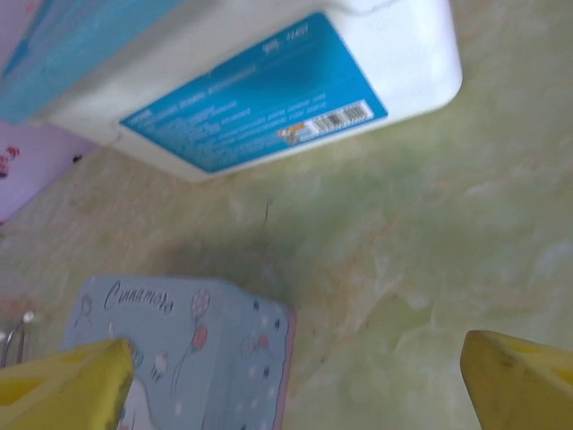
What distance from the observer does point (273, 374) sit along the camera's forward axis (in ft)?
0.735

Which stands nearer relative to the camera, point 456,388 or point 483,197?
point 456,388

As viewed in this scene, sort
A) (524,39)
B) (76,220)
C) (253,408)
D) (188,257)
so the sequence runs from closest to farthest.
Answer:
(253,408) < (524,39) < (188,257) < (76,220)

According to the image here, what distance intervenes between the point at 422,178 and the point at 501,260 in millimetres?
72

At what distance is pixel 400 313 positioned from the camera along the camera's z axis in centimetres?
21.1

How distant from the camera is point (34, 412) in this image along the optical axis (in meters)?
0.061

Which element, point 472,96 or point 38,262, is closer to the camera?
point 472,96

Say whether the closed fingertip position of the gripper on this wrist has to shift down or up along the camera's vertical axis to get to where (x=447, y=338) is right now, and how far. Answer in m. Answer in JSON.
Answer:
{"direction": "down", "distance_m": 0.032}

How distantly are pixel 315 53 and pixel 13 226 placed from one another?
2.491 ft

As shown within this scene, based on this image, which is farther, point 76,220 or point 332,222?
point 76,220

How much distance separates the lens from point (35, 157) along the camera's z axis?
0.619 metres

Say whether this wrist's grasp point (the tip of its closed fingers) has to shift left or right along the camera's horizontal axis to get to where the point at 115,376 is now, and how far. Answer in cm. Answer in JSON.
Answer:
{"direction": "left", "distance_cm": 4.5}

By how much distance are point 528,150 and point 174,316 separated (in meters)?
0.234

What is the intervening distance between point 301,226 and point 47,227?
517mm

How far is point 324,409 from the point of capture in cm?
21.5

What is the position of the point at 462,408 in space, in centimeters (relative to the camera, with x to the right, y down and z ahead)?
(8.9, 9.8, 17.6)

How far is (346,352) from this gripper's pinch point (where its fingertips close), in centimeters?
14.2

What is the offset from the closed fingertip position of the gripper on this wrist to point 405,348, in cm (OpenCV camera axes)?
(6.6, 4.1, 11.0)

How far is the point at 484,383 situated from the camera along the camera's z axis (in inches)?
3.28

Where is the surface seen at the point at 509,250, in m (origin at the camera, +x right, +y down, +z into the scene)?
(0.122, 0.019, 0.191)

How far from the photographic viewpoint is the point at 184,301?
0.210 meters

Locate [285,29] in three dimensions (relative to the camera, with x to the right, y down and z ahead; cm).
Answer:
(-0.2, -9.9, 18.4)

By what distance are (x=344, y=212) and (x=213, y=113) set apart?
0.121 meters

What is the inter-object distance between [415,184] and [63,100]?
24.6 cm

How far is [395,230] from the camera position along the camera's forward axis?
0.765 feet

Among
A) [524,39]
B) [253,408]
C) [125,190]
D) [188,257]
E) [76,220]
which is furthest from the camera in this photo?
[76,220]

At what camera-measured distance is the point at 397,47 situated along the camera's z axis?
0.193 metres
